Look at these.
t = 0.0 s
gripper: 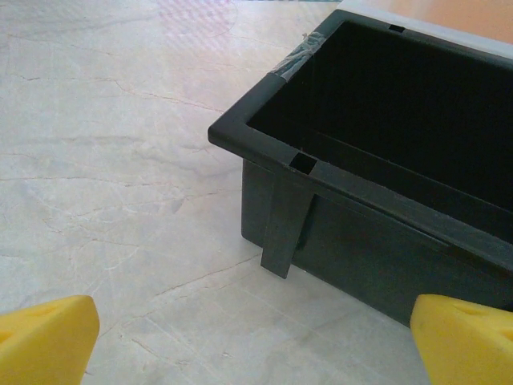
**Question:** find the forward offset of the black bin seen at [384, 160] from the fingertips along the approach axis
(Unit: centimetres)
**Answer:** 12.6 centimeters

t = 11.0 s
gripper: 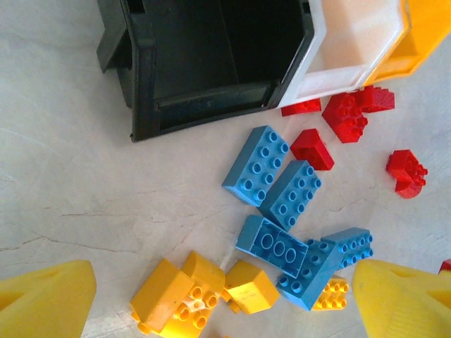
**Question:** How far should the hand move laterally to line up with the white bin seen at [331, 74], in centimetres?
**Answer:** right by 9.6 centimeters

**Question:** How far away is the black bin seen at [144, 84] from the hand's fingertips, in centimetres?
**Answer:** 9.9 centimeters

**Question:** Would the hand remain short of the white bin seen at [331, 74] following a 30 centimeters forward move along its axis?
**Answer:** no

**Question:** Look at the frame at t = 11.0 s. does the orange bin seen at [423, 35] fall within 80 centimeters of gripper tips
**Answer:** yes

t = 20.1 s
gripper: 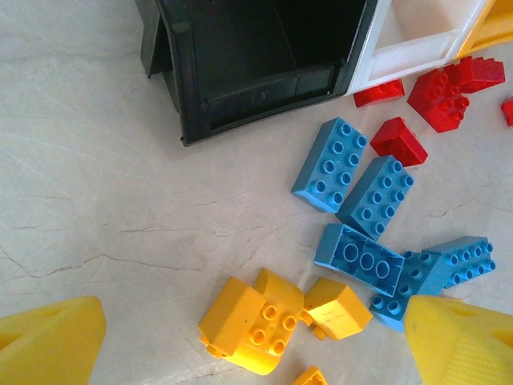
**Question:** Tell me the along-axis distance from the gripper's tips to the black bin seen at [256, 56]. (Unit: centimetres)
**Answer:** 17.8 centimeters

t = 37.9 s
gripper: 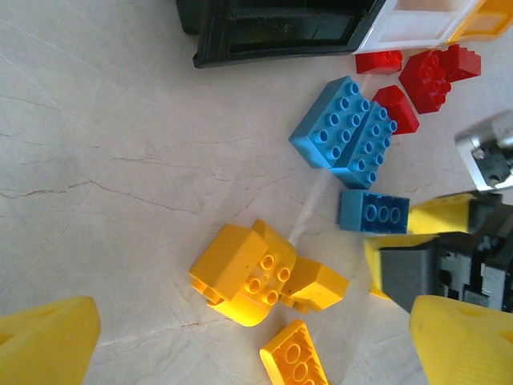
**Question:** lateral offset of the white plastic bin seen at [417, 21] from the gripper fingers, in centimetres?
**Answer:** right by 12.2 centimeters

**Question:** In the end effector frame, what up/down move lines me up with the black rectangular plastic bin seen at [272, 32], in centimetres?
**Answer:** up by 7.6 centimeters

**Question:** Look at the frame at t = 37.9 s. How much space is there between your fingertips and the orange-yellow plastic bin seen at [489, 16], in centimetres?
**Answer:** 36.7 centimeters

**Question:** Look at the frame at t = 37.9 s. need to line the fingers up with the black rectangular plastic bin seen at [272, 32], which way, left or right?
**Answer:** right

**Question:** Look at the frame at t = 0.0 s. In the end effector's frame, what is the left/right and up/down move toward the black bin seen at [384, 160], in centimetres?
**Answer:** right by 8.7 centimeters and up by 0.1 centimeters

